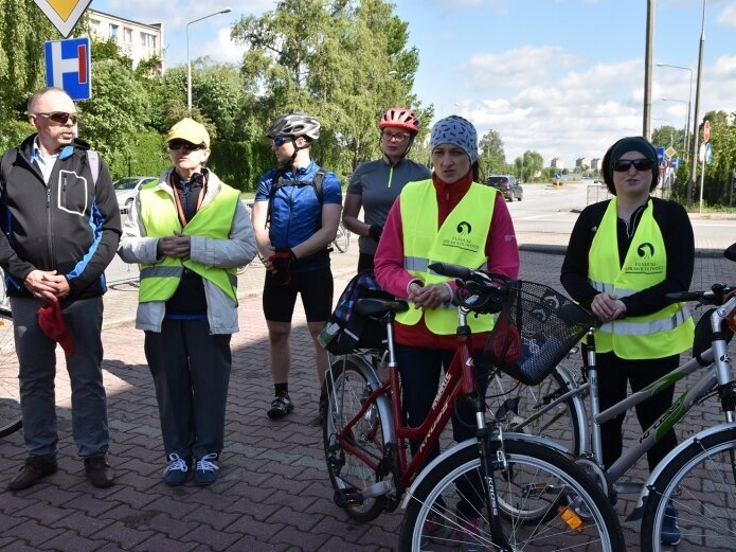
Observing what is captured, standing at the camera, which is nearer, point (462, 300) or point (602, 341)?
point (462, 300)

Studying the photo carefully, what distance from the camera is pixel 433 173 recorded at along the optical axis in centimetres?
347

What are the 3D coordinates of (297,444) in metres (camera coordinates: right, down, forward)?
(-0.46, 1.08, 4.94)

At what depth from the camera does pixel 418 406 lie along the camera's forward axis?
346 cm

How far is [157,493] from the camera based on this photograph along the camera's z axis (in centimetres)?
416

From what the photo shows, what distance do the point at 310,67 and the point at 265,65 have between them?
2.79 metres

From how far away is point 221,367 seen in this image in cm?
434

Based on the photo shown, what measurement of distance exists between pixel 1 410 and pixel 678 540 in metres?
4.24

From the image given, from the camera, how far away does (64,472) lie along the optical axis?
4420 mm

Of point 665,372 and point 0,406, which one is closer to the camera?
point 665,372

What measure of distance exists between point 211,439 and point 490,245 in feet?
6.57

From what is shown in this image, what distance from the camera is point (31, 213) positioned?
4.02 meters

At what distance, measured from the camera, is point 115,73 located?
35.0 m

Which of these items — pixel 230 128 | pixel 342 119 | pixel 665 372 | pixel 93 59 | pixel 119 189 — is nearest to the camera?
pixel 665 372

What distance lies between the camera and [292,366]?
7024 mm

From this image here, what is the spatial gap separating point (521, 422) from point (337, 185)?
221 cm

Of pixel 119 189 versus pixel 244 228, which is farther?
pixel 119 189

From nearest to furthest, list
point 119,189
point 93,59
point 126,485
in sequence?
point 126,485 < point 119,189 < point 93,59

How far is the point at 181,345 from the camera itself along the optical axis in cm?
428

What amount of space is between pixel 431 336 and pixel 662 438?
1036 mm

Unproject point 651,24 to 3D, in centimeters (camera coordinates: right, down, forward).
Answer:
(573, -507, 1554)

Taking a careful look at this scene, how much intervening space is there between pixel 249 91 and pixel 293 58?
3.40 metres

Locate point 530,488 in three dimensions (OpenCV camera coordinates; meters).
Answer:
(0.59, 0.78, 2.81)
